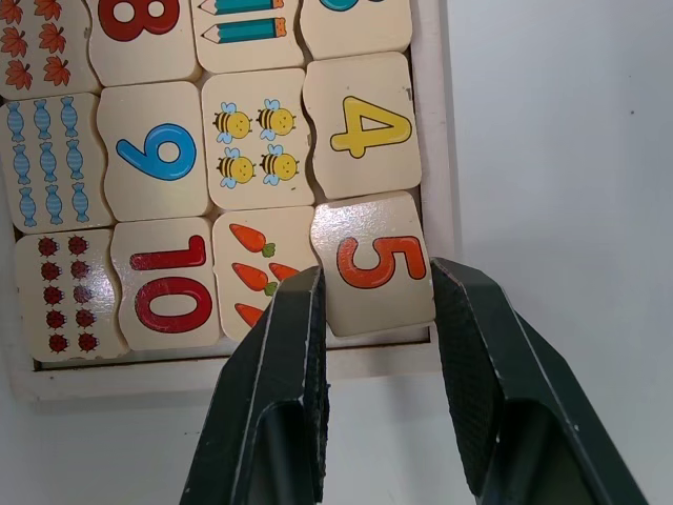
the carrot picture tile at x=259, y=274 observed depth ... 11.0 cm
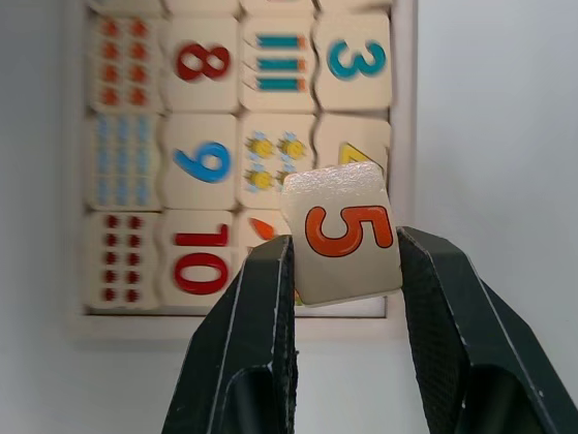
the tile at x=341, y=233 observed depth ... 9.9 cm
